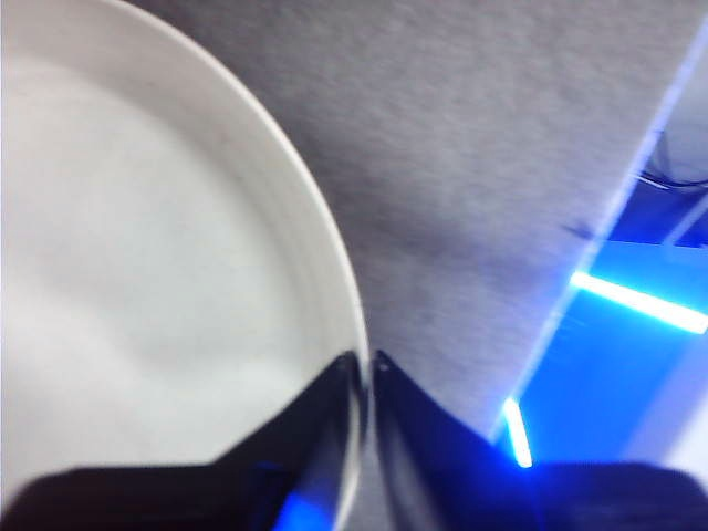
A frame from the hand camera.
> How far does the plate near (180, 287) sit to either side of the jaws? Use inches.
2 inches to the left
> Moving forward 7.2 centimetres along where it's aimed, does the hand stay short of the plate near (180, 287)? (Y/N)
N
